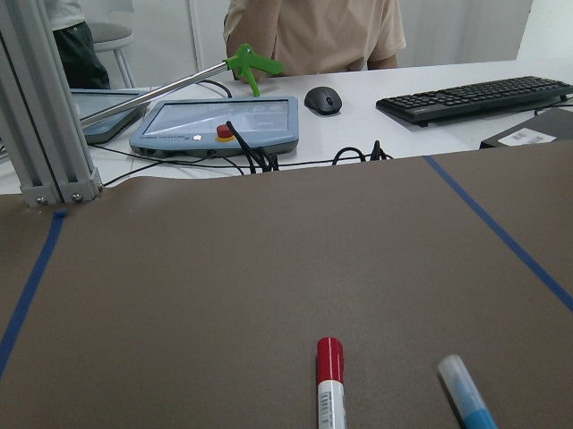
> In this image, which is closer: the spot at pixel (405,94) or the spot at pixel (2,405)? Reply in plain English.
Comparing the spot at pixel (405,94) with the spot at pixel (2,405), the nearer to the camera is the spot at pixel (2,405).
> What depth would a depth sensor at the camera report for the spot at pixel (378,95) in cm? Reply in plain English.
The spot at pixel (378,95) has a depth from the camera of 97.3 centimetres.
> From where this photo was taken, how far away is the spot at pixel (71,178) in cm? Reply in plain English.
The distance from the camera to the spot at pixel (71,178) comes out to 40.8 centimetres.
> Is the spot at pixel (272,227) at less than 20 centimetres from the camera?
no
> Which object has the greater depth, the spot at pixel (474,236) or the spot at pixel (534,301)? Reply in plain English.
Comparing how far the spot at pixel (474,236) and the spot at pixel (534,301) are from the camera, the farther is the spot at pixel (474,236).
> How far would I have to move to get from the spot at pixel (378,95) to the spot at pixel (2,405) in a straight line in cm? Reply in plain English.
As the crow flies, the spot at pixel (378,95) to the spot at pixel (2,405) is 91.3 centimetres.
